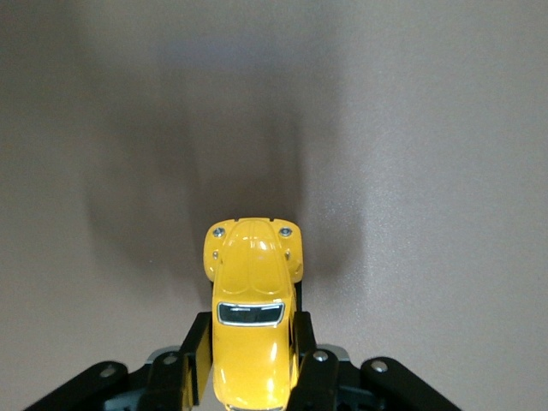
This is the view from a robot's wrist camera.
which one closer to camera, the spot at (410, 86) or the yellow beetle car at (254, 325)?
Looks like the yellow beetle car at (254, 325).
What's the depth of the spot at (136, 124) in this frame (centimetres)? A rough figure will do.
16 cm, roughly.
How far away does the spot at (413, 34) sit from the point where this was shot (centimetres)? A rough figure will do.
Approximately 15 cm.
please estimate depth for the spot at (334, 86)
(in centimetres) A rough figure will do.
Estimated at 16 cm.
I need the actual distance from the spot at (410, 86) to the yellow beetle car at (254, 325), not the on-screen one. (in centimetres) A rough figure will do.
That's roughly 13 cm.
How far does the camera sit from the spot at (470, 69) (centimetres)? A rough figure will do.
Estimated at 15 cm.
